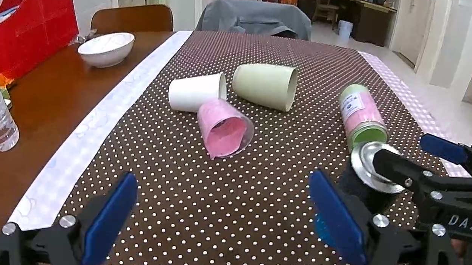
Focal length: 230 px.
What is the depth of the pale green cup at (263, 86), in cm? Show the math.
Real span ≈ 7.3 cm
Edge pixels: (260, 105), (268, 64)
Span in pixels = √((268 − 260)² + (105 − 64)²) = 42 px
Distance = focal length × real span / span in pixels = 230 × 7.3 / 42 = 40.0 cm
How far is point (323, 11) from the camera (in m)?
3.967
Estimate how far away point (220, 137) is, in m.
0.344
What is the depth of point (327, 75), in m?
0.543
